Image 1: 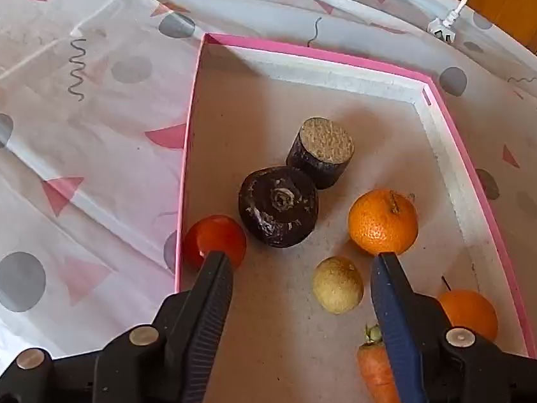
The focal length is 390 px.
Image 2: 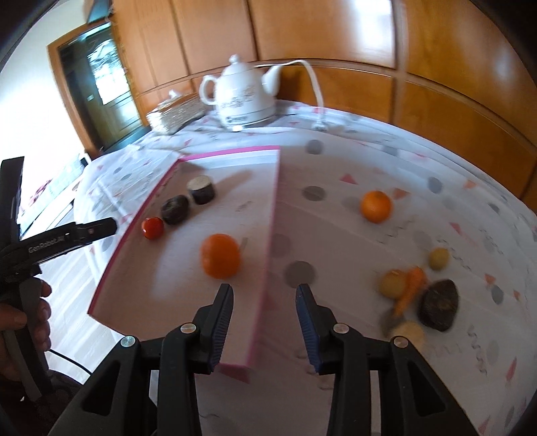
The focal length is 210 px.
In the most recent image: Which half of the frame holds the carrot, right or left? right
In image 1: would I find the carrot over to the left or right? right
